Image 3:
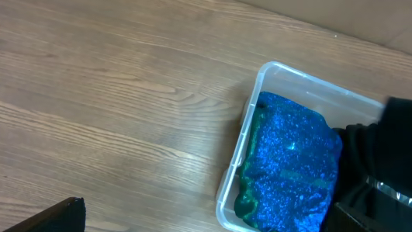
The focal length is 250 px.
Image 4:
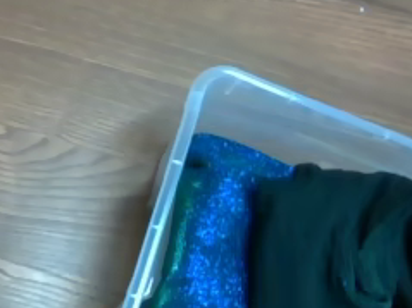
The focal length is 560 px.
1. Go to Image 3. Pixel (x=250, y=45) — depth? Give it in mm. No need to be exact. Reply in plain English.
The camera is 580 mm from pixel (x=250, y=45).
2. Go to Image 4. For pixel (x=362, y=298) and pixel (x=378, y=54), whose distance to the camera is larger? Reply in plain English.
Pixel (x=378, y=54) is more distant.
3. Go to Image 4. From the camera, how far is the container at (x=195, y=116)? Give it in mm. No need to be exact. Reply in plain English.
Its depth is about 422 mm.
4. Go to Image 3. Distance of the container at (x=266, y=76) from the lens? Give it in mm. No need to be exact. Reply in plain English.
That's 435 mm.
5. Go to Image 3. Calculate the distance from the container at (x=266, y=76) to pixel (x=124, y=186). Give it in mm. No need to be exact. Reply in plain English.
About 331 mm.
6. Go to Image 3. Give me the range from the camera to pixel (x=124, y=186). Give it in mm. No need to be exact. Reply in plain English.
I'd estimate 475 mm.
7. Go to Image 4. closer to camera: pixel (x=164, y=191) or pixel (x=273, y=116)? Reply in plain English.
Going with pixel (x=164, y=191).
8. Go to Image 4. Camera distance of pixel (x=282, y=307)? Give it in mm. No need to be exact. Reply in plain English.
Roughly 384 mm from the viewpoint.
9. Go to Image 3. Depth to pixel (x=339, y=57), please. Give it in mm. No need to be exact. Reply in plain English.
604 mm from the camera.
